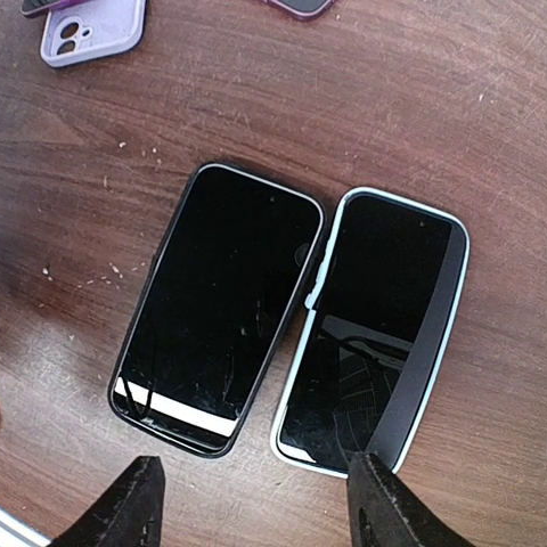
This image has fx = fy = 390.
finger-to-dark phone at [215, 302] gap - 11 cm
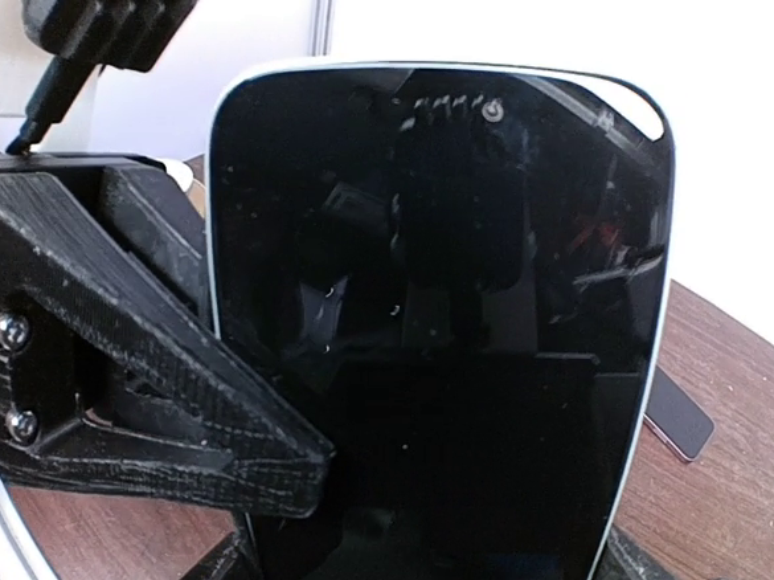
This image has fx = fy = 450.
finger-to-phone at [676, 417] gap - 39 cm
